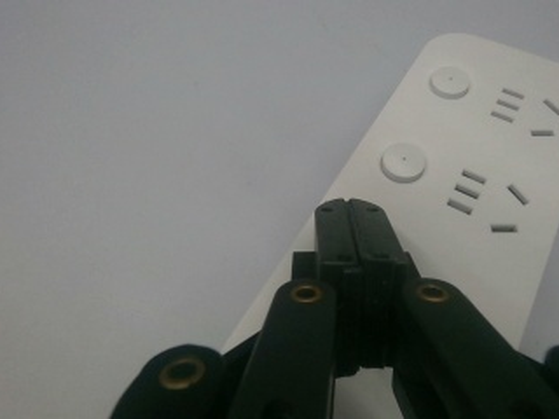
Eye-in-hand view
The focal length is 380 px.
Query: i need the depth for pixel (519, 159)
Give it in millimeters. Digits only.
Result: 120
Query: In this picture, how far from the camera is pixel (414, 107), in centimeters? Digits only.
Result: 13.4
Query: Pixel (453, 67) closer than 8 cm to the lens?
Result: no
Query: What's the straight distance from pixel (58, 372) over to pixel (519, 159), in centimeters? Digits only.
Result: 17.0
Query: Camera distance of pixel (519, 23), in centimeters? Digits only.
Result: 19.5
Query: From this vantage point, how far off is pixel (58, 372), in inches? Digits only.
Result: 5.2
